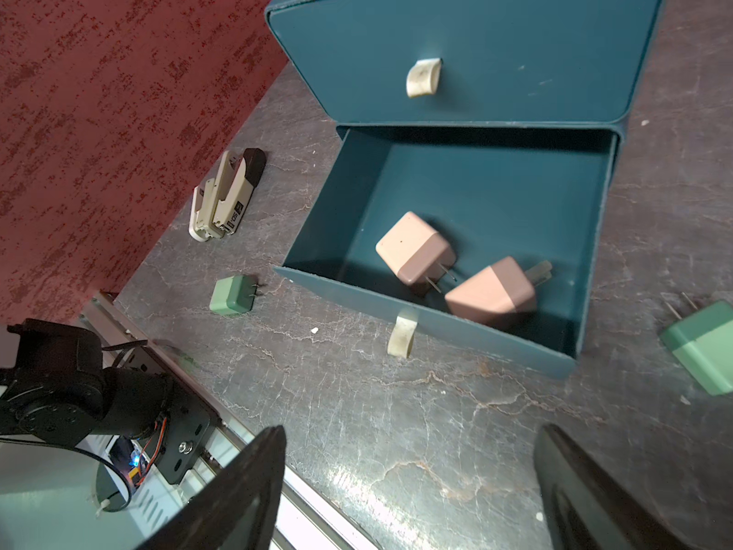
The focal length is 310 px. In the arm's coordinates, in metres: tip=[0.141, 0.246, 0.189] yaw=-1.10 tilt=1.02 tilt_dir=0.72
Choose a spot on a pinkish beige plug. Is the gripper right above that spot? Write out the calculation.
Pinkish beige plug: at (415, 250)
Where the gripper would land: (491, 450)
Gap right in the picture ≈ -0.023 m
Gap up in the picture ≈ 0.114 m
Picture right, in the arm's axes = (cos(yaw), sin(yaw)) = (cos(-1.10), sin(-1.10)) = (0.454, -0.891)
Picture up, in the arm's axes = (-sin(yaw), cos(yaw)) = (0.891, 0.454)
Move = gap right * picture right + gap up * picture up = -0.023 * (0.454, -0.891) + 0.114 * (0.891, 0.454) = (0.091, 0.072) m
New position = tip + move = (0.141, 0.246) + (0.091, 0.072) = (0.232, 0.318) m
Distance to move = sqrt(0.091^2 + 0.072^2) = 0.116 m
Lined up (within 0.02 m)? 0.116 >= 0.02, so no
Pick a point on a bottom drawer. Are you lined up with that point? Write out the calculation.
Bottom drawer: at (509, 189)
Where the gripper would land: (491, 450)
Gap right in the picture ≈ 0.046 m
Gap up in the picture ≈ 0.164 m
Picture right, in the arm's axes = (cos(yaw), sin(yaw)) = (cos(-1.10), sin(-1.10)) = (0.454, -0.891)
Picture up, in the arm's axes = (-sin(yaw), cos(yaw)) = (0.891, 0.454)
Move = gap right * picture right + gap up * picture up = 0.046 * (0.454, -0.891) + 0.164 * (0.891, 0.454) = (0.167, 0.033) m
New position = tip + move = (0.141, 0.246) + (0.167, 0.033) = (0.308, 0.279) m
Distance to move = sqrt(0.167^2 + 0.033^2) = 0.170 m
Lined up (within 0.02 m)? 0.170 >= 0.02, so no
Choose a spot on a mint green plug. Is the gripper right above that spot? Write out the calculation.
Mint green plug: at (234, 289)
Where the gripper would land: (491, 450)
Gap right in the picture ≈ -0.287 m
Gap up in the picture ≈ 0.162 m
Picture right, in the arm's axes = (cos(yaw), sin(yaw)) = (cos(-1.10), sin(-1.10)) = (0.454, -0.891)
Picture up, in the arm's axes = (-sin(yaw), cos(yaw)) = (0.891, 0.454)
Move = gap right * picture right + gap up * picture up = -0.287 * (0.454, -0.891) + 0.162 * (0.891, 0.454) = (0.014, 0.329) m
New position = tip + move = (0.141, 0.246) + (0.014, 0.329) = (0.155, 0.575) m
Distance to move = sqrt(0.014^2 + 0.329^2) = 0.329 m
Lined up (within 0.02 m)? 0.329 >= 0.02, so no
